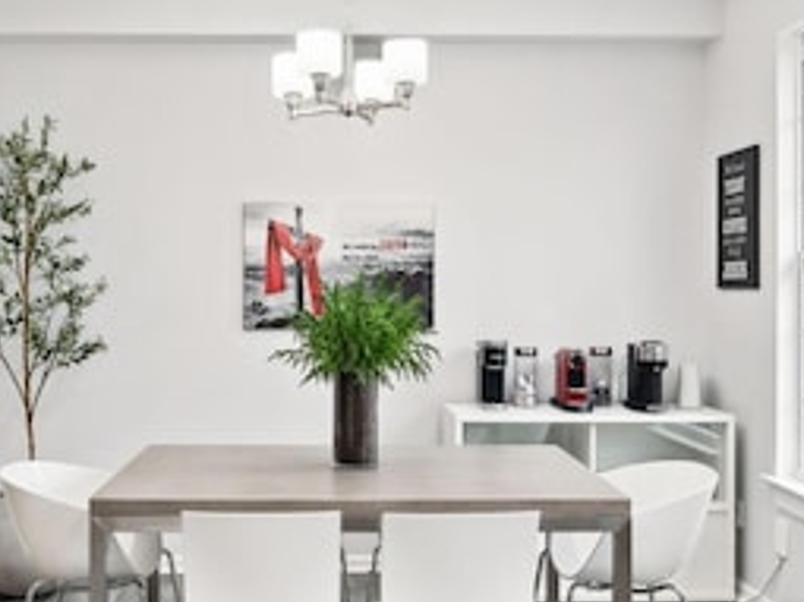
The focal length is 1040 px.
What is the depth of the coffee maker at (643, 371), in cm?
458.2
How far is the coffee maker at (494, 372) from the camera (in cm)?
469.5
